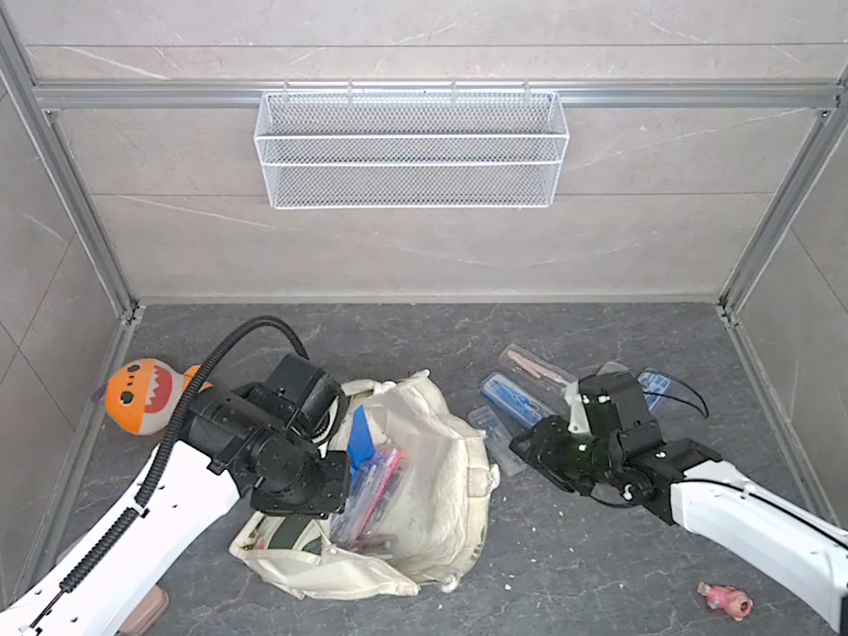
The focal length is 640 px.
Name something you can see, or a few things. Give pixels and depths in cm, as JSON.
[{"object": "small pink toy figure", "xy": [728, 600], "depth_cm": 84.2}, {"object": "white wire mesh basket", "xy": [392, 165], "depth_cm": 100.7}]
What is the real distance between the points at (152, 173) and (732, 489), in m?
0.955
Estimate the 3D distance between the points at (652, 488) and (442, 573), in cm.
27.6
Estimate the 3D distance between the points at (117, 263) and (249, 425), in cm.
83.6
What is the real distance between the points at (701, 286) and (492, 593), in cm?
76.6
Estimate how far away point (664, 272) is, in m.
1.227
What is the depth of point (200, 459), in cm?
48.5
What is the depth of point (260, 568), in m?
0.848
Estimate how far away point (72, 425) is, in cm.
109.1
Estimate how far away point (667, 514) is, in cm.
62.0
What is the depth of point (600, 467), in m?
0.721
